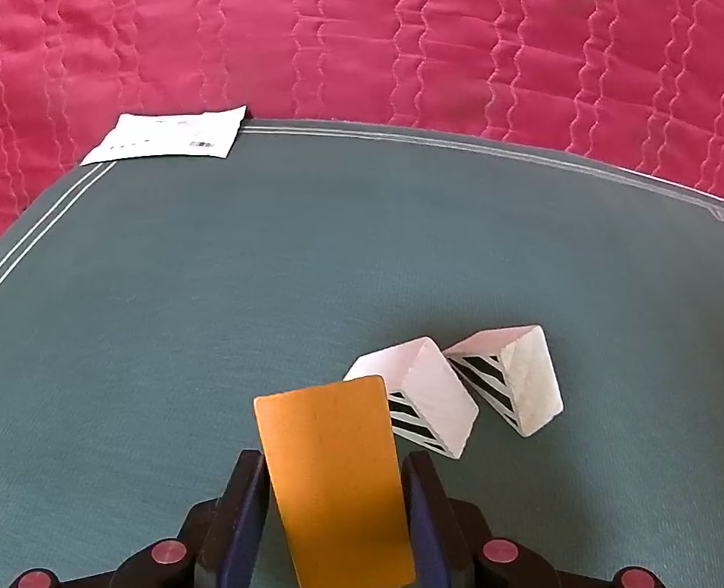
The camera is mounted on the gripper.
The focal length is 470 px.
Along the camera's viewing axis, pixel <719, 429> is 0.190 metres out.
Along the camera's viewing axis, pixel <4, 452> is 0.150 metres out.
Along the camera's viewing axis, pixel <144, 4> is 0.380 metres out.
Along the camera's viewing axis, pixel <185, 477> is 0.157 metres out.
Along the camera's viewing axis, pixel <613, 283> is 0.281 metres out.
Along the camera's viewing axis, pixel <539, 524> is 0.152 metres out.
Pixel <269, 521> appears at a camera distance of 0.147 metres.
Pixel <719, 429> and pixel <539, 524> sit about 0.134 metres from each other.
